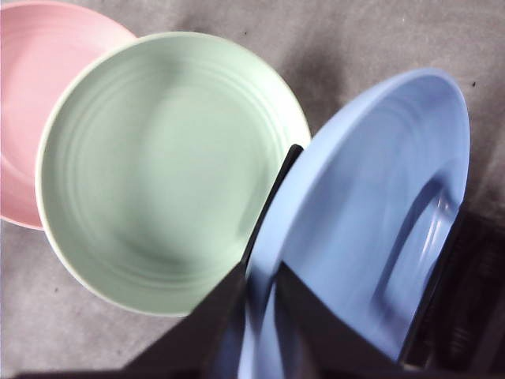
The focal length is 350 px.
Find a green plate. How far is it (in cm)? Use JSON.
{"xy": [167, 140], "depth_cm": 26.7}
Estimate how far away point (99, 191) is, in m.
0.241
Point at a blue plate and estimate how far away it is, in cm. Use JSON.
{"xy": [361, 213], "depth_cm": 18.1}
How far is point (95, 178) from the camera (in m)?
0.239
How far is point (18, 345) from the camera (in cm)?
40.3
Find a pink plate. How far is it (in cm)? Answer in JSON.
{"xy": [51, 39], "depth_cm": 32.7}
